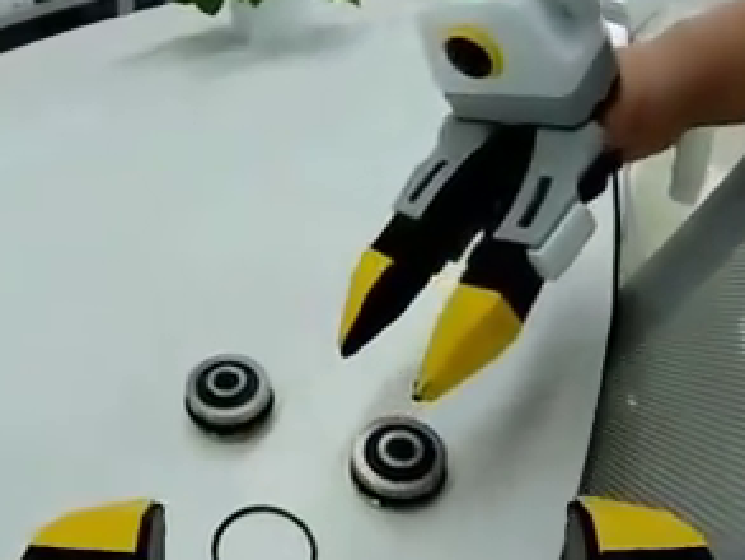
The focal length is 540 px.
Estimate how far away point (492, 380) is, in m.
0.286
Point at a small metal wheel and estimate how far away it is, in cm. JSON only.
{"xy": [397, 456], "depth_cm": 21.9}
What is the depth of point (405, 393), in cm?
27.4
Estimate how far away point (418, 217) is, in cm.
24.1
